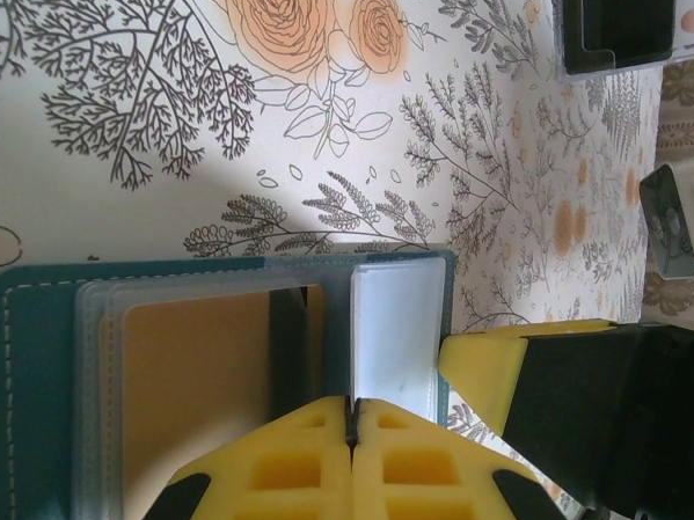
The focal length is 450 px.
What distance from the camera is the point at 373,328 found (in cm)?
14.8

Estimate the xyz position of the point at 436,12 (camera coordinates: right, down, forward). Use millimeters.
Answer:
(35, -96, 174)

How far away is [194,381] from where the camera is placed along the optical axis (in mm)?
101

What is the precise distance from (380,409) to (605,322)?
0.12m

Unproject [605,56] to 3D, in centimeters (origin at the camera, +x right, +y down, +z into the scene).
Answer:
(15.2, -12.0, 26.3)

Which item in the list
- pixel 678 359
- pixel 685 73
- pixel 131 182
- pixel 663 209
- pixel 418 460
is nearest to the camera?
pixel 418 460

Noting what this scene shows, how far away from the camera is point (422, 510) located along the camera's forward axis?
57mm

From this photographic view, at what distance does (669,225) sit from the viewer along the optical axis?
164mm

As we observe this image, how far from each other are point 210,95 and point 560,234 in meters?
0.27

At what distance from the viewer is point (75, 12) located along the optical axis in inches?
3.29

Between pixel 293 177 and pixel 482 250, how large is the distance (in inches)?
4.92

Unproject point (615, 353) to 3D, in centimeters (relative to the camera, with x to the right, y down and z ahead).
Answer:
(8.5, 3.0, 14.3)

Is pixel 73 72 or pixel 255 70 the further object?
pixel 255 70

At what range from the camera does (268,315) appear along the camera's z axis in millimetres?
117

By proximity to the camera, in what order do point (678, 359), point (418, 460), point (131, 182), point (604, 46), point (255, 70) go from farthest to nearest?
point (604, 46) > point (678, 359) > point (255, 70) > point (131, 182) > point (418, 460)

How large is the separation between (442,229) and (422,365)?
0.06 metres

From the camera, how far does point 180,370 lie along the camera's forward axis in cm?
9.8

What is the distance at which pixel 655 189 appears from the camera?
16.9cm

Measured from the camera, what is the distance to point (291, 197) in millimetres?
127

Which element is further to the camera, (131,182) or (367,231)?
(367,231)

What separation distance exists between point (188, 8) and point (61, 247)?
59 millimetres

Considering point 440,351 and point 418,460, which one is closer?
point 418,460

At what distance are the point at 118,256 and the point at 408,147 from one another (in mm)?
110
